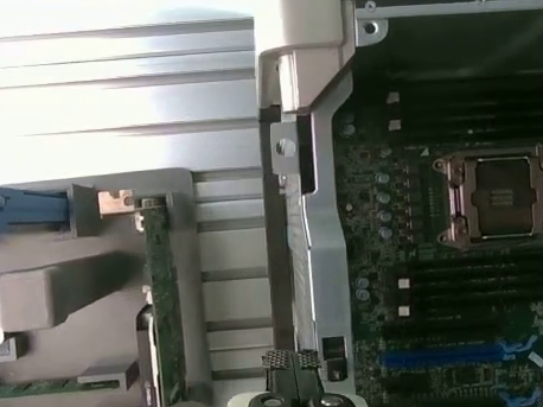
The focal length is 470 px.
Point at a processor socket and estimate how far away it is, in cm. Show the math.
Location: (500, 190)
Edges: (496, 149), (503, 242)
Span in the image = √((503 − 496)² + (242 − 149)²) = 93 px
Actual span ≈ 7.1 cm
Depth = focal length × actual span ÷ span in the image = 470 × 7.1 ÷ 93 = 35.9 cm
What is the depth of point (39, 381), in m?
0.359
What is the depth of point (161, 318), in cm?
29.8
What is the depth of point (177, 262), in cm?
36.6
